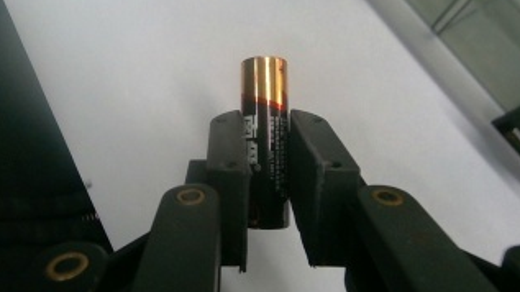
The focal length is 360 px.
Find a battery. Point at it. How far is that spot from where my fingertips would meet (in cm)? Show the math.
Where the fingertips would meet: at (260, 146), depth: about 11.2 cm
Battery: at (264, 86), depth: about 9.5 cm
Forward = object depth - fingertip depth = 9.5 - 11.2 = -1.7 cm
Right of the fingertips: about 0.0 cm
Down from the fingertips: about -1.7 cm
Distance = sqrt(forward^2 + right^2 + down^2) = sqrt((-1.7)^2 + 0.0^2 + (-1.7)^2) = 2.4 cm
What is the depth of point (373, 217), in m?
0.06
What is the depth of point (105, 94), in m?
0.17
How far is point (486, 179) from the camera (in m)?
0.15
